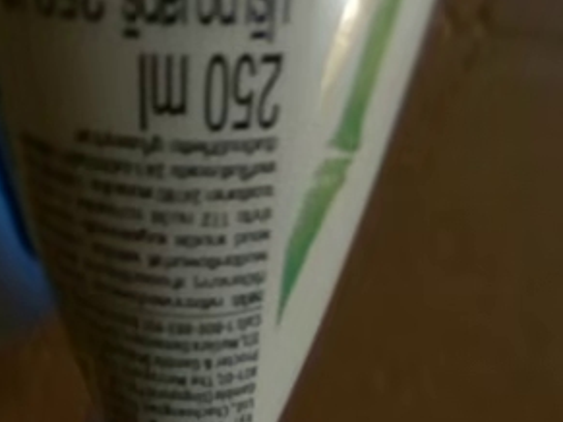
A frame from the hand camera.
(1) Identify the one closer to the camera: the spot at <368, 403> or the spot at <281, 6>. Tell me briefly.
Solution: The spot at <281, 6> is the nearer one.
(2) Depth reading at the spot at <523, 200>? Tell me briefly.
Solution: 24.6cm from the camera.
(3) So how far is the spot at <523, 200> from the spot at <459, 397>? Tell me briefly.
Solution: approx 12.4cm
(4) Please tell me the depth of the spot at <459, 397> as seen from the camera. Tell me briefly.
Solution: It's 32.4cm away.
